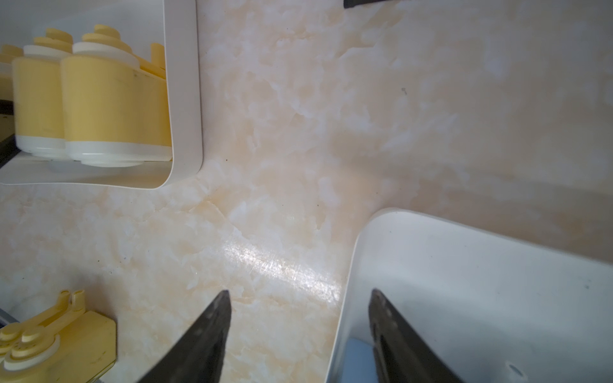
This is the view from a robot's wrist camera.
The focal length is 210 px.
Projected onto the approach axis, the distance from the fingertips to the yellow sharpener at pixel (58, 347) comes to 63 mm.
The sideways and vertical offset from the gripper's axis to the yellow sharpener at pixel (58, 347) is 249 mm to the left and 151 mm down.
